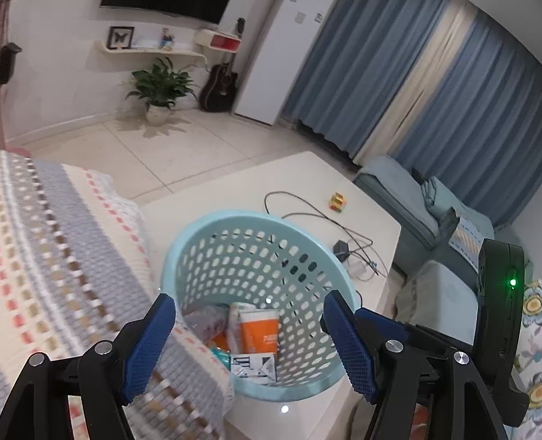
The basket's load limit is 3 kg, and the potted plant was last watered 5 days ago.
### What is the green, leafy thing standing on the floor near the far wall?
It is a potted plant.

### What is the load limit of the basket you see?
3 kg

### is the light blue perforated basket @ (209, 227) closer than 20 inches to the camera
Yep.

### I wonder if the point @ (261, 332) is further away from the camera than the point @ (254, 367).
Yep.

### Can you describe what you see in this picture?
My gripper is above a light blue basket holding some packaged items, in a living room with a white table, a flowered cloth, a potted plant and a sofa by blue curtains.

### I want to know how far the light blue perforated basket @ (209, 227) is from the point @ (261, 332). In inches, please. Just the number.
7.9

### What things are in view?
Basket, packages, patterned cloth, white table, cable, potted plant, guitar, sofa, cushions, curtains

### Checking: how far is pixel (249, 240) from my camera right now in inches? Just the number.
15.8

